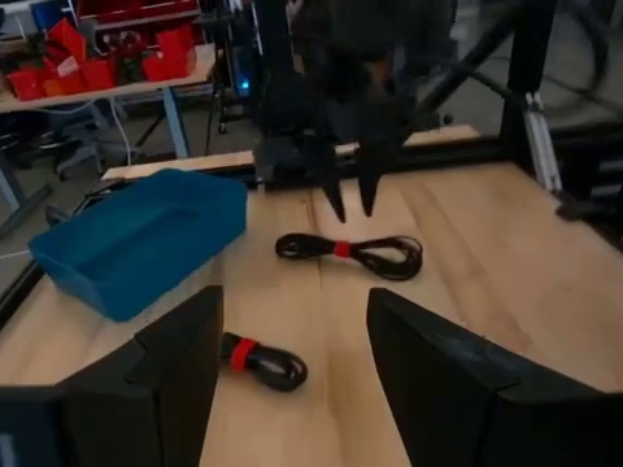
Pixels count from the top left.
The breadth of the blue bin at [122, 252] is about 27.1 cm.
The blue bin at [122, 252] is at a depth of 62.4 cm.
